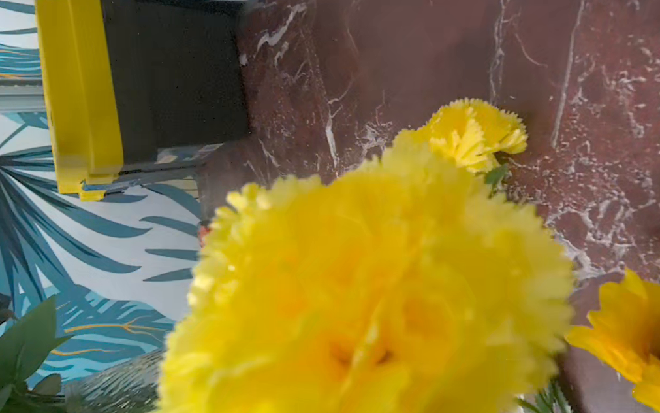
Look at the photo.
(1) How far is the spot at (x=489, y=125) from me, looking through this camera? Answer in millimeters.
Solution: Estimated at 197 mm.
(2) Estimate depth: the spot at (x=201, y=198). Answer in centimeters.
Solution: Somewhere near 78.5 cm.
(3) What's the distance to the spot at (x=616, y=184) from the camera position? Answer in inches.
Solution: Roughly 6.8 in from the viewpoint.
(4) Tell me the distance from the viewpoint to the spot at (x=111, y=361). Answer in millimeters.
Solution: Looks like 803 mm.
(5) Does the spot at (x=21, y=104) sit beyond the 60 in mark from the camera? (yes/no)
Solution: no
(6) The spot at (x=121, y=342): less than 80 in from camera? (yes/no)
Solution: yes
